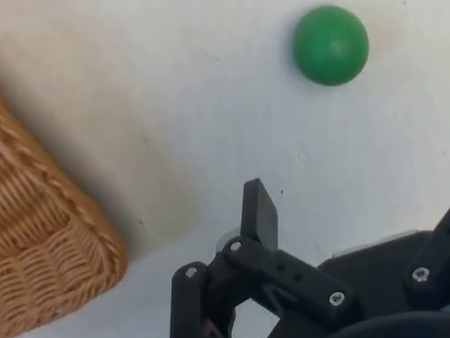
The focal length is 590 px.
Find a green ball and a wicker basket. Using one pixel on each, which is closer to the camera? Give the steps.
Green ball: at (331, 38), depth ≈ 32.2 cm
Wicker basket: at (52, 254), depth ≈ 41.4 cm
Comparison: 32.2 < 41.4
Closer to the camera: green ball
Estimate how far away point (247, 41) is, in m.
0.36
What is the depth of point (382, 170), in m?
0.42
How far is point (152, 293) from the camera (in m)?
0.48
